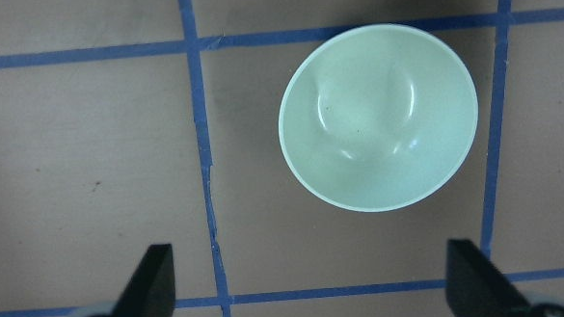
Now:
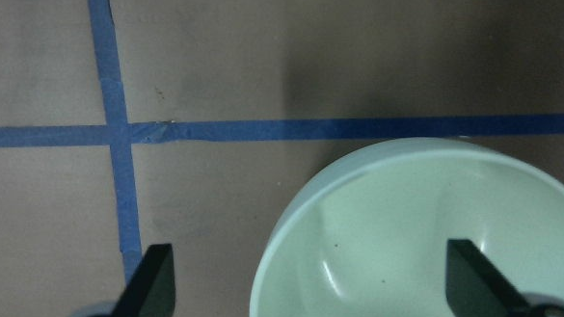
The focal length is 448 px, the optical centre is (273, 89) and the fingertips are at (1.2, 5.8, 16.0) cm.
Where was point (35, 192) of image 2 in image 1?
[141, 85]
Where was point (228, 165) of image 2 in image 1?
[259, 61]
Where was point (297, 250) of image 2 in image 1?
[303, 106]
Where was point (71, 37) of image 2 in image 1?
out of view
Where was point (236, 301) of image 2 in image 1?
[268, 151]
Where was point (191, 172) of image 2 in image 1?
[236, 67]
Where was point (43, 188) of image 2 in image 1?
[146, 82]
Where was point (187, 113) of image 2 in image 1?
[232, 29]
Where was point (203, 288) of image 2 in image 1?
[247, 143]
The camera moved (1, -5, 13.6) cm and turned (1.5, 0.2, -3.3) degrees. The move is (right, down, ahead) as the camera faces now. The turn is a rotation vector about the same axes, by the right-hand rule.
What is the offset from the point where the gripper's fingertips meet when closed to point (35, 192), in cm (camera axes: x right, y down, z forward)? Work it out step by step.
In image 1: (141, 85)
Lens distortion: small
Corrected for the turn = (141, 85) rotated by (-1.5, -0.2, 3.3) degrees = (139, 89)
Shift in x = 139 - 35 = 104 px
Pixels from centre = 139 - 273 = -134 px
Depth = (focal length · move right - pixels from centre · move ahead) / shift = (448 · 1 - (-134) · 13.6) / 104 = (448 - (-1822.4)) / 104 = 2270.4 / 104 = 21.8 cm
Right of the camera = (x - centre x) · depth / focal length = (35 - 273) · 21.8 / 448 = -11.6 cm
Down from the camera = (y - centre y) · depth / focal length = (192 - 89) · 21.8 / 448 = 5.0 cm
From the fingertips = (right, down, depth) - fingertips = (-11.6, 5.0, 21.8) - (1.2, 5.8, 16.0) = (-12.8, -0.8, 5.8) cm
Is that point where the fingertips would close? no
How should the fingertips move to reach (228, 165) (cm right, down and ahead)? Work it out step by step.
In image 1: (259, 61)
Lens distortion: small
Corrected for the turn = (259, 61) rotated by (-1.5, -0.2, 3.3) degrees = (259, 72)
Shift in y = 72 - 165 = -93 px
Pixels from centre = 72 - 89 = -17 px
Depth = (focal length · move down - pixels from centre · move ahead) / shift = (448 · (-5) - (-17) · 13.6) / (-93) = (-2240 - (-231.2)) / (-93) = -2008.8 / (-93) = 21.6 cm
Right of the camera = (x - centre x) · depth / focal length = (228 - 273) · 21.6 / 448 = -2.2 cm
Down from the camera = (y - centre y) · depth / focal length = (165 - 89) · 21.6 / 448 = 3.7 cm
From the fingertips = (right, down, depth) - fingertips = (-2.2, 3.7, 21.6) - (1.2, 5.8, 16.0) = (-3.4, -2.1, 5.6) cm
Is that point where the fingertips would close? no
